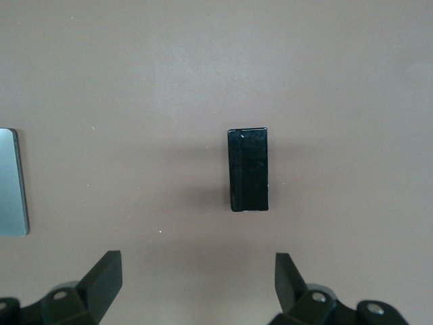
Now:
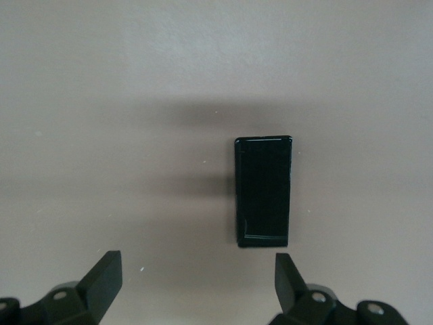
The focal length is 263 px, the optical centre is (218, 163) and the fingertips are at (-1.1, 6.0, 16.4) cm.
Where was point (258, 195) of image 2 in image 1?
[245, 170]
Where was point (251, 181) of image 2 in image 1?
[239, 159]
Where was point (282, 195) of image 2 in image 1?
[262, 170]
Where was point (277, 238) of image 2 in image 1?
[260, 203]
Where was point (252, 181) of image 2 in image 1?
[240, 160]
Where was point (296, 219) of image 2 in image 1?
[274, 189]
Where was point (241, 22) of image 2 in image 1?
[230, 52]
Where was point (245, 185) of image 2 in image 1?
[235, 163]
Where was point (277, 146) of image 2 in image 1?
[256, 134]
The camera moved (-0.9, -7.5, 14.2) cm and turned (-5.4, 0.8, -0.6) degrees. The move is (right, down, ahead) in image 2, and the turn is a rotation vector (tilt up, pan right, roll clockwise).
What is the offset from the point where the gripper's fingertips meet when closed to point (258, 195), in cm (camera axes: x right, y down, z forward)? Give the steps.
In image 1: (245, 170)
Lens distortion: small
With the camera's turn undone = (245, 170) rotated by (5.4, -0.8, 0.6) degrees = (241, 145)
Disparity in y = 145 − 195 = -50 px
Pixels from centre = 145 − 163 = -18 px
Depth = (focal length × move down − pixels from centre × move ahead) / disparity = (263 × (-7.5) − (-18) × 14.2) / (-50) = (-1972.5 − (-255.6)) / (-50) = -1716.9 / (-50) = 34.3 cm
Right of the camera = (x − centre x) × depth / focal length = (258 − 218) × 34.3 / 263 = 5.2 cm
Down from the camera = (y − centre y) × depth / focal length = (195 − 163) × 34.3 / 263 = 4.2 cm
Offset = (right, down, depth) − fingertips = (5.2, 4.2, 34.3) − (-1.1, 6.0, 16.4) = (6.3, -1.8, 17.9) cm
Between the fingers? no
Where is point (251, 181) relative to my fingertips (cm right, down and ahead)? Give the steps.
In image 1: (239, 159)
Lens distortion: small
With the camera's turn undone = (239, 159) rotated by (5.4, -0.8, 0.6) degrees = (236, 134)
Disparity in y = 134 − 181 = -47 px
Pixels from centre = 134 − 163 = -29 px
Depth = (focal length × move down − pixels from centre × move ahead) / disparity = (263 × (-7.5) − (-29) × 14.2) / (-47) = (-1972.5 − (-411.8)) / (-47) = -1560.7 / (-47) = 33.2 cm
Right of the camera = (x − centre x) × depth / focal length = (251 − 218) × 33.2 / 263 = 4.2 cm
Down from the camera = (y − centre y) × depth / focal length = (181 − 163) × 33.2 / 263 = 2.3 cm
Offset = (right, down, depth) − fingertips = (4.2, 2.3, 33.2) − (-1.1, 6.0, 16.4) = (5.3, -3.7, 16.8) cm
Between the fingers? no
